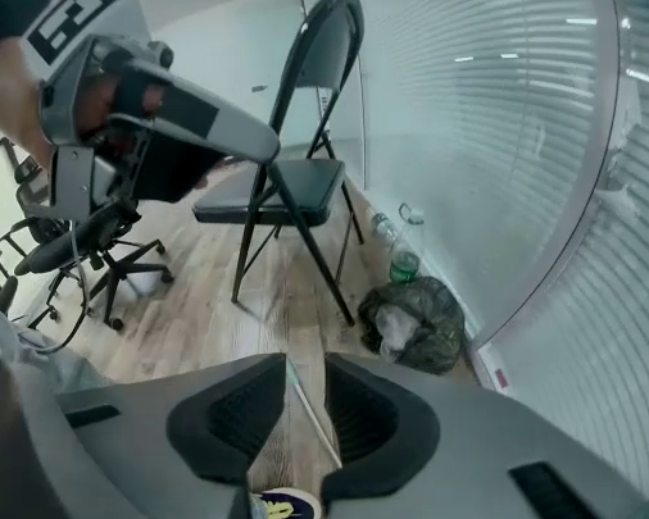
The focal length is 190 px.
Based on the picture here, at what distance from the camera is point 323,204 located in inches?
16.05

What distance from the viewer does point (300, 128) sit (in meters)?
2.79

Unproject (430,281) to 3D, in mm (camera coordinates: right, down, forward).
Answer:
(340, 70, 588)

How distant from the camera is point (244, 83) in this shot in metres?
2.16

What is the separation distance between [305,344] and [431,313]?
0.39m

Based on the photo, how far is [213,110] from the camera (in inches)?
3.23

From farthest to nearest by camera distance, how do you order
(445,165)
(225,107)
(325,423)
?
(445,165) > (325,423) > (225,107)

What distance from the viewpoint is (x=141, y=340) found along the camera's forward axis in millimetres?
598

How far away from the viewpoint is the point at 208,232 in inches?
46.76

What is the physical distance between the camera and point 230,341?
0.61 m

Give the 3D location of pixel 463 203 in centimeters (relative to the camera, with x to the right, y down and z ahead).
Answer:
(39.8, -15.8, 48.5)

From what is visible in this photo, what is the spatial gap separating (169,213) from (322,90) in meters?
2.80

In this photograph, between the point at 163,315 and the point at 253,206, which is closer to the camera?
the point at 253,206

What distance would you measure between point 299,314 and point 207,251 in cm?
73.5

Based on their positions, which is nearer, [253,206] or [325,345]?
[253,206]

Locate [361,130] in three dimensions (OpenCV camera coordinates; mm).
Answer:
(241, -809, 1083)

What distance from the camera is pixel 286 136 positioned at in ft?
9.21

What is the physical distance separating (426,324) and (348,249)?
529 millimetres

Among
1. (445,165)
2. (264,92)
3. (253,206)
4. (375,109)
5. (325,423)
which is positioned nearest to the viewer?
(253,206)

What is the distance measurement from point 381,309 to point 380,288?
6.3cm

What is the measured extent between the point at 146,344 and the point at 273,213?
0.80m

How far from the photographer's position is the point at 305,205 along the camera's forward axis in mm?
401

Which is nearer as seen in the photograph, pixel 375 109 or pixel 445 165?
pixel 445 165
